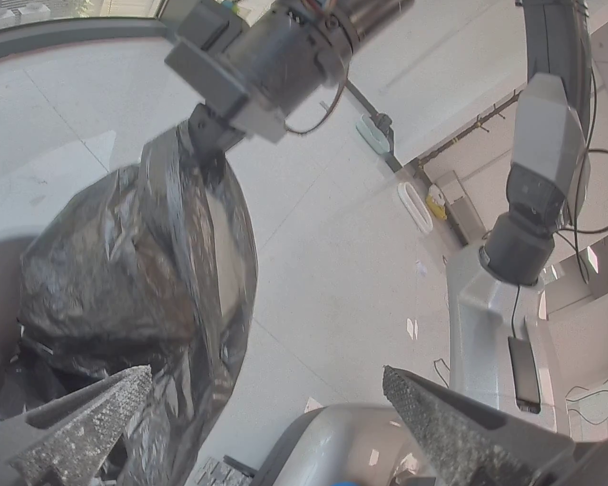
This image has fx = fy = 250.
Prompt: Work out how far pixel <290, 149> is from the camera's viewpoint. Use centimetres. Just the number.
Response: 100.2

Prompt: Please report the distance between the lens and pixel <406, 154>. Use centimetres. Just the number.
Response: 212.9

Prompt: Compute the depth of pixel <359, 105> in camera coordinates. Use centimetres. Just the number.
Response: 278.3

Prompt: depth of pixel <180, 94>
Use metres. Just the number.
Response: 0.687

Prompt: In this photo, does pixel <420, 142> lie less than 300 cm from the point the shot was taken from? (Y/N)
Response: Y

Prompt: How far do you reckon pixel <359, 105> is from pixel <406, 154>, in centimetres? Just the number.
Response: 109.7

